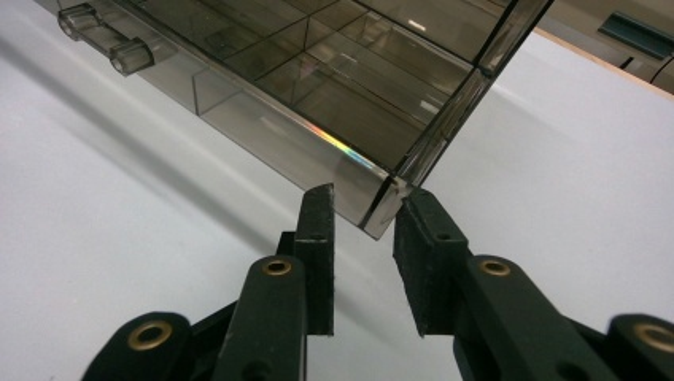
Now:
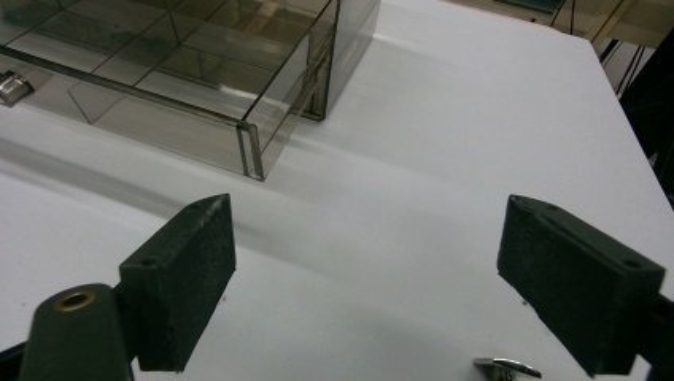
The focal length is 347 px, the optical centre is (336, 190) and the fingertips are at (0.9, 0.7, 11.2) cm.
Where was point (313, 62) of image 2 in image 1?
[445, 133]
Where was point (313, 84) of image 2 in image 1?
[435, 153]
